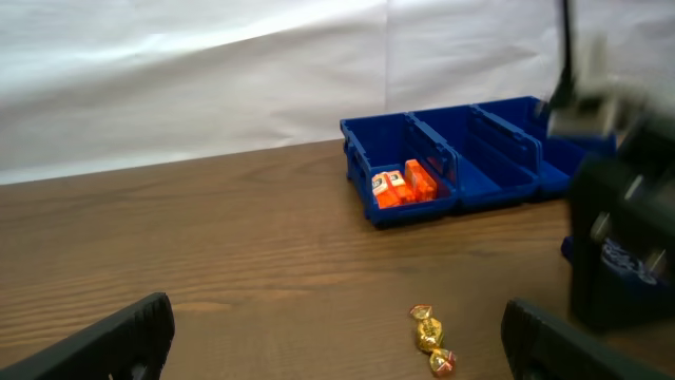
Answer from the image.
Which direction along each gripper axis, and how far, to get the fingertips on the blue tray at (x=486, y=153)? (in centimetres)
right: 19.0, down: 8.9 and forward: 38.2
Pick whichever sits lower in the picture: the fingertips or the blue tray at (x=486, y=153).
the fingertips
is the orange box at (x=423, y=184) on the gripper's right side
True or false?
true
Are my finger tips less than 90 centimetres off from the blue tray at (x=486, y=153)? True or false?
true
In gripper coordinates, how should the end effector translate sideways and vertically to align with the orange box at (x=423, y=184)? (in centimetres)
right: 9.1 and down: 9.9
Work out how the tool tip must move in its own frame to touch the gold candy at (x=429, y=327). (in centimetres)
right: 7.0, down: 14.1 and forward: 12.5
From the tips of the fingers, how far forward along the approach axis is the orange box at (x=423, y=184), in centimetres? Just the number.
30.1
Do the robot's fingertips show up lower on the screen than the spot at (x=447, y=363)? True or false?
false
